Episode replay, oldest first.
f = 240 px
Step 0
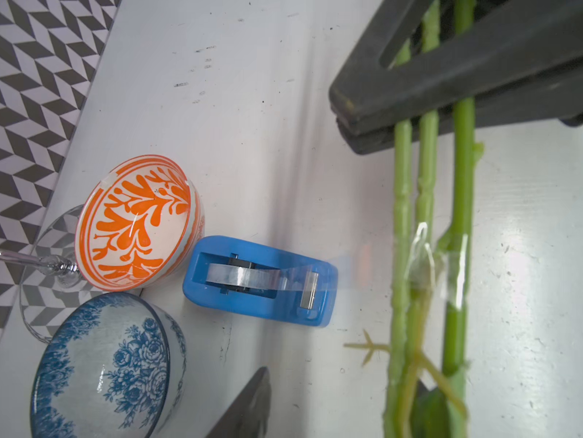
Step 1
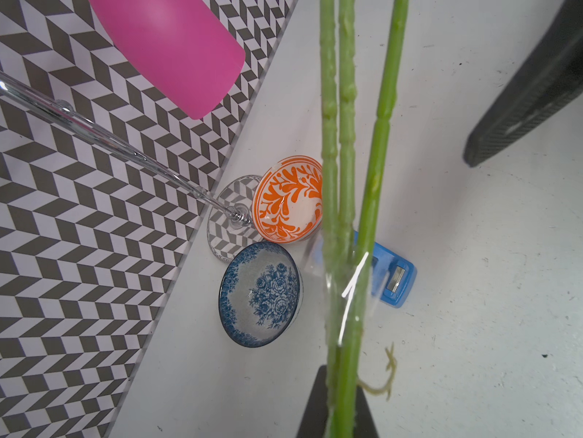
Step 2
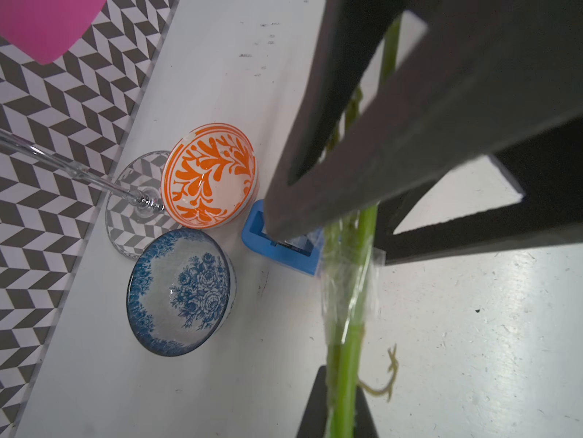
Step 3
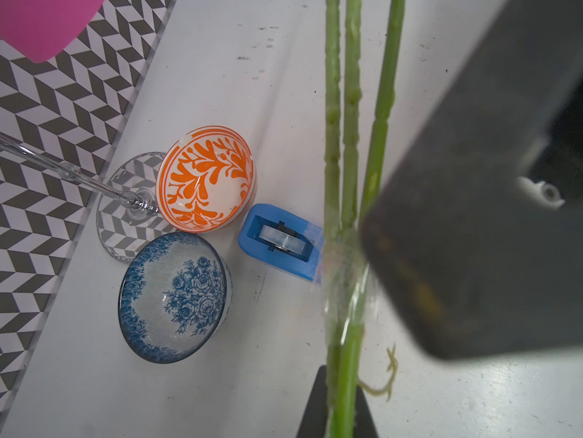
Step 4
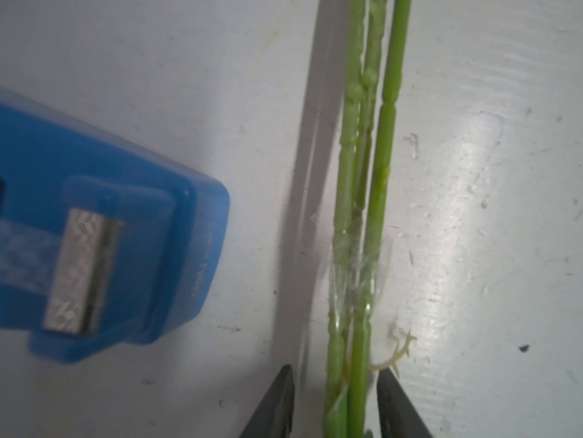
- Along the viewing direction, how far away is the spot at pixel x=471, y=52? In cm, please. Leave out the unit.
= 8.8
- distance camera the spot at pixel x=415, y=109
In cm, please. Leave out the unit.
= 9.0
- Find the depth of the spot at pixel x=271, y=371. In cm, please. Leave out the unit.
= 9.9
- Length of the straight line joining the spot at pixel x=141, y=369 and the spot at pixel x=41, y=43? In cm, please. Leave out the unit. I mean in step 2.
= 31.0
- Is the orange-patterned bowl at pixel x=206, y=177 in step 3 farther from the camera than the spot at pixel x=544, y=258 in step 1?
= yes
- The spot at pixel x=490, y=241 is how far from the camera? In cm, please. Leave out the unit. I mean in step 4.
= 8.9
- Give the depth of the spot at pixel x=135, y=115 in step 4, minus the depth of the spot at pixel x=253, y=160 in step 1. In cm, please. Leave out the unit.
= -36.4
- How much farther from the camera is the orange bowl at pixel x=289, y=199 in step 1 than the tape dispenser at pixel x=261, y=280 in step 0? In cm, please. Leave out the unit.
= 17.2
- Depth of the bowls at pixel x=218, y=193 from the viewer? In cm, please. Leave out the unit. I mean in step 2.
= 31.8
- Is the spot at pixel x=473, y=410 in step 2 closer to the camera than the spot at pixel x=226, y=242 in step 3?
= yes
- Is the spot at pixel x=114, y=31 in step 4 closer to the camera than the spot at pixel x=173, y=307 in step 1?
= yes
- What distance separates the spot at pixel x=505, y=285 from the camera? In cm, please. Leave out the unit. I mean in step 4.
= 8.8
